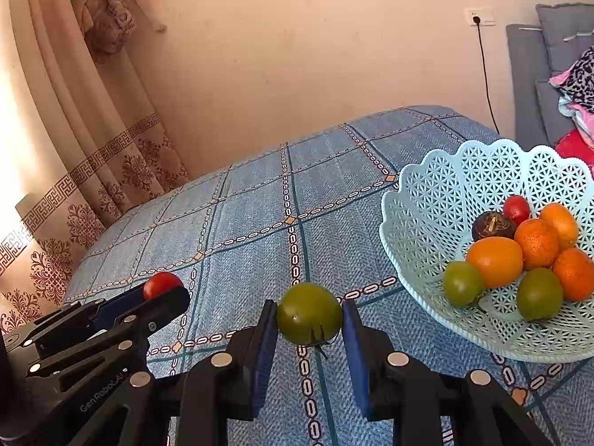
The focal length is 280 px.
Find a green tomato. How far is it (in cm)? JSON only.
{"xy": [309, 313], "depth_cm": 11.0}
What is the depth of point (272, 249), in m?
0.296
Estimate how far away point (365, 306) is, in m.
0.206
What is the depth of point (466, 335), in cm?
10.0
